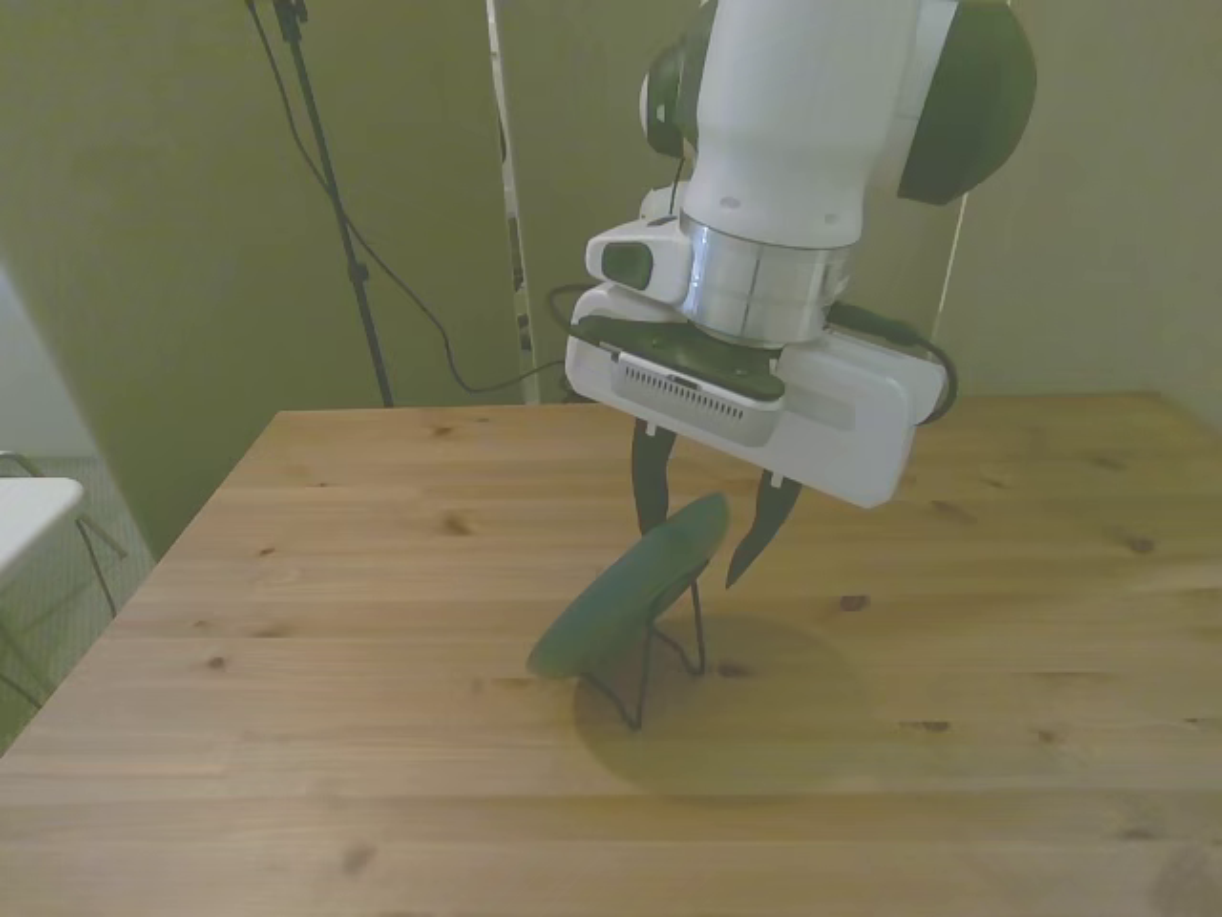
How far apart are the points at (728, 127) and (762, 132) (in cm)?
1.7
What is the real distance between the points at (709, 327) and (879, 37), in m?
0.134
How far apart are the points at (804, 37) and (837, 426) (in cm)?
17.4
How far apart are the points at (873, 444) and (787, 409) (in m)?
0.045
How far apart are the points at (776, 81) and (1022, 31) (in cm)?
16.2
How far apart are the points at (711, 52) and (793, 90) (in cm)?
4.8
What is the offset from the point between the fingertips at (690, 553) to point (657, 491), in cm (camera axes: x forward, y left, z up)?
-1.0, 2.2, 4.0
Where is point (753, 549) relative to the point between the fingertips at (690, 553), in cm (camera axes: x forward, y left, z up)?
-4.2, -3.3, 0.8
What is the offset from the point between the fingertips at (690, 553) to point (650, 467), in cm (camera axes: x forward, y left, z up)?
-2.8, 2.7, 5.6
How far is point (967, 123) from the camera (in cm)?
36.7
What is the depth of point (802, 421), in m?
0.383
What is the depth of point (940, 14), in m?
0.365
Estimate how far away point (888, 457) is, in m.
0.367
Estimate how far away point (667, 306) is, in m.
0.373
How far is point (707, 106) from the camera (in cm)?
32.6
